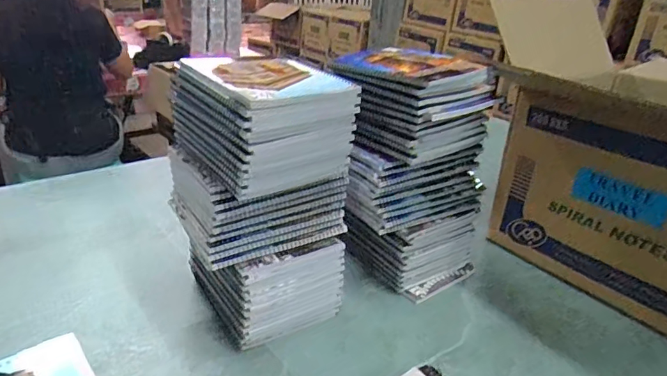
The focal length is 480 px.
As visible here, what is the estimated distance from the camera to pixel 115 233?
91.7 cm

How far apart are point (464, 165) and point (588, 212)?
0.216 metres

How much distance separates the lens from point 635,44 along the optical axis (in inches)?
78.46

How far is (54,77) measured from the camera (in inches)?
66.15

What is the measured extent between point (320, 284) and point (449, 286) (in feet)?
0.815

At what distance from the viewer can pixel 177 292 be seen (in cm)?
73.9

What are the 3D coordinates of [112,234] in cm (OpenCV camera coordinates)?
(-42.0, 8.8, 91.5)

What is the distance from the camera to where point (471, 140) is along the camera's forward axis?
29.32 inches

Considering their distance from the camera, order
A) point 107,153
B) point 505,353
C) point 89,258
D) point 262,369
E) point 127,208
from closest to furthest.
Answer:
point 262,369, point 505,353, point 89,258, point 127,208, point 107,153

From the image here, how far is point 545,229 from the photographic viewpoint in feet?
2.767

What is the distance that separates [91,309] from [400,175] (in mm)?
493

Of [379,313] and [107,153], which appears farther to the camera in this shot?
[107,153]

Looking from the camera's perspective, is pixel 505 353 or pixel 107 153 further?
pixel 107 153

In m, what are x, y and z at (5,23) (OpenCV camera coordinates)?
(-1.136, -0.568, 1.667)

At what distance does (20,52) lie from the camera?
168.1cm

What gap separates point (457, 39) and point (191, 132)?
238.4 centimetres

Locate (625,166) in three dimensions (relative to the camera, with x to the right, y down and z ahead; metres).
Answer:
(0.437, -0.032, 0.721)

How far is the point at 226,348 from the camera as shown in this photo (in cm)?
64.3

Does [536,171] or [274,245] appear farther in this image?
[536,171]

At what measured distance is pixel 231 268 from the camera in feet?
1.995

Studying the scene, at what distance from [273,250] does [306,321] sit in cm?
12.1

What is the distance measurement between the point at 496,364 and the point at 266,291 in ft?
1.065

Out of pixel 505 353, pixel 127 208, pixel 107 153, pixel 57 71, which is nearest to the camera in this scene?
pixel 505 353
